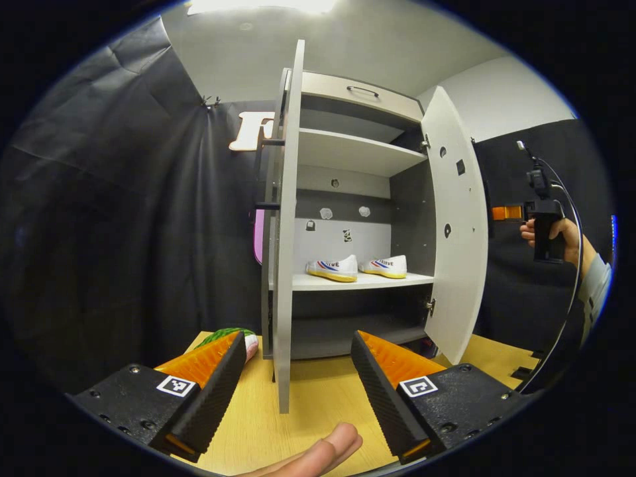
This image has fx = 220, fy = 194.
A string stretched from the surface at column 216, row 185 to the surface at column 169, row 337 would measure 78.8 cm.
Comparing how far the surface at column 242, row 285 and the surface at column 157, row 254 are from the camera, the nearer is the surface at column 157, row 254.
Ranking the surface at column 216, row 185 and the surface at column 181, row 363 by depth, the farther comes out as the surface at column 216, row 185.
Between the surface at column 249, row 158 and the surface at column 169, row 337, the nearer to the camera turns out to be the surface at column 169, row 337.
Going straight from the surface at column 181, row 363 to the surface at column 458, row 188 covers 65.2 cm.
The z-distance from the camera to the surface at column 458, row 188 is 47.6 cm.
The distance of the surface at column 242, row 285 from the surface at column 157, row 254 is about 40.9 cm.
